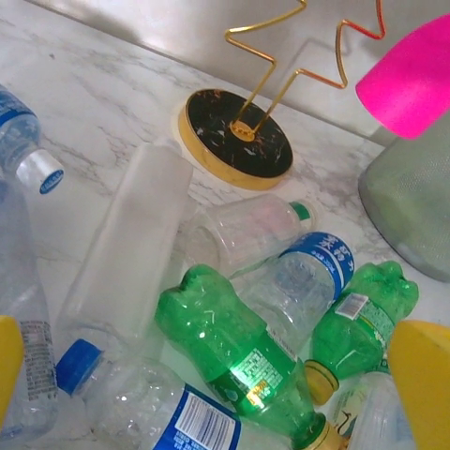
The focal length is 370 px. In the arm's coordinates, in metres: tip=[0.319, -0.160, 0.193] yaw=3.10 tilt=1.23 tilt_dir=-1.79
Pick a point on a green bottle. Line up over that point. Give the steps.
Green bottle: pixel (231, 348)
Spot straight below the gripper: (72, 435)
Error right in the image ≈ 0.083 m
Error up in the image ≈ 0.051 m
Image right, in the arm's axes = (cos(yaw), sin(yaw)) = (cos(3.10), sin(3.10)) = (-0.999, 0.042)
Image up, in the arm's axes = (-sin(yaw), cos(yaw)) = (-0.042, -0.999)
Move = error right × image right + error up × image up = 0.083 × (-0.999, 0.042) + 0.051 × (-0.042, -0.999) = (-0.085, -0.047) m
New position = tip + move = (0.319, -0.160) + (-0.085, -0.047) = (0.234, -0.207) m
Distance to move = √((-0.085)² + (-0.047)²) = 0.097 m
Lined up already (within 0.02 m)? 0.097 ≥ 0.02, so no
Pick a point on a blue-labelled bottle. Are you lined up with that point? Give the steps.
Blue-labelled bottle: pixel (306, 282)
Spot straight below the gripper: (72, 435)
Error right in the image ≈ 0.151 m
Error up in the image ≈ 0.115 m
Image right, in the arm's axes = (cos(yaw), sin(yaw)) = (cos(3.10), sin(3.10)) = (-0.999, 0.042)
Image up, in the arm's axes = (-sin(yaw), cos(yaw)) = (-0.042, -0.999)
Move = error right × image right + error up × image up = 0.151 × (-0.999, 0.042) + 0.115 × (-0.042, -0.999) = (-0.156, -0.109) m
New position = tip + move = (0.319, -0.160) + (-0.156, -0.109) = (0.163, -0.269) m
Distance to move = √((-0.156)² + (-0.109)²) = 0.190 m
Lined up (within 0.02 m)? 0.190 ≥ 0.02, so no
